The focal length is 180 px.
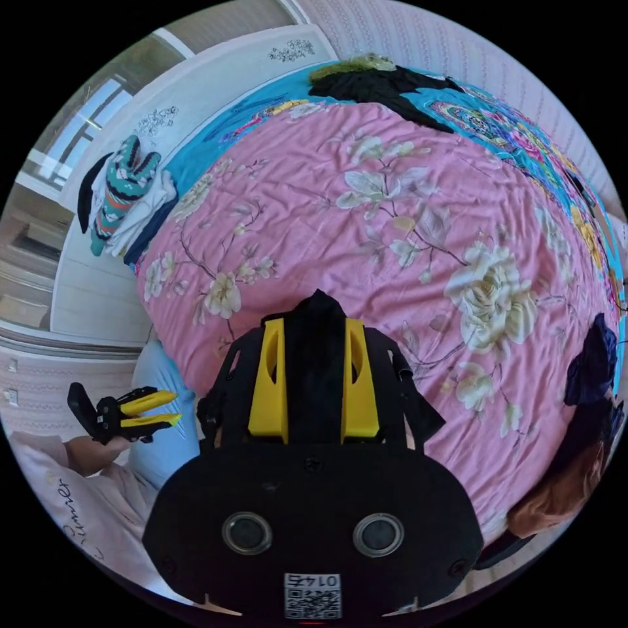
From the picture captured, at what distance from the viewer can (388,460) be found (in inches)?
1.71

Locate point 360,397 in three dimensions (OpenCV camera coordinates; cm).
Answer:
(1.9, 3.1, 6.9)

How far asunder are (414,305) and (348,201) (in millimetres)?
196

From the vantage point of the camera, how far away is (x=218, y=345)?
0.942ft

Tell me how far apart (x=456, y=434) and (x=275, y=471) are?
0.867ft

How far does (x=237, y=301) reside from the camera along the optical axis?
285 mm

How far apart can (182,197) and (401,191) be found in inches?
24.59

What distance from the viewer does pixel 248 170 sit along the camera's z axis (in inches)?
13.17

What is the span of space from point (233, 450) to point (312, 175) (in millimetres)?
391

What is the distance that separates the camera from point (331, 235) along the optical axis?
0.862ft

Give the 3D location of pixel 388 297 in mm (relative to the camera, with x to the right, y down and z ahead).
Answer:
(99, -32, 233)

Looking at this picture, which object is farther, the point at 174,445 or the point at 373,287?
the point at 174,445

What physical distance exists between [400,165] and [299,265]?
0.27 meters

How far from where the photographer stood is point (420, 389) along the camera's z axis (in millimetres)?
202

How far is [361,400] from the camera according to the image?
6.8cm

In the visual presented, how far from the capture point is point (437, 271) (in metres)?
0.22

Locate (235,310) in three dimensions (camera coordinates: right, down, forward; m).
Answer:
(-0.131, -0.017, 0.284)

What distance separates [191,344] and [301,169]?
1.332ft

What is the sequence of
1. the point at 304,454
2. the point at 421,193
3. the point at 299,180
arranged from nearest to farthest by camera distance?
the point at 304,454 < the point at 421,193 < the point at 299,180

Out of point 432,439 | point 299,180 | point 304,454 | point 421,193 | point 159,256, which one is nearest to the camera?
point 304,454

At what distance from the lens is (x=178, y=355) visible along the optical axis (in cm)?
32.5

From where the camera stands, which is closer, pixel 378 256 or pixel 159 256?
pixel 378 256

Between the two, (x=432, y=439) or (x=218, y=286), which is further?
(x=218, y=286)
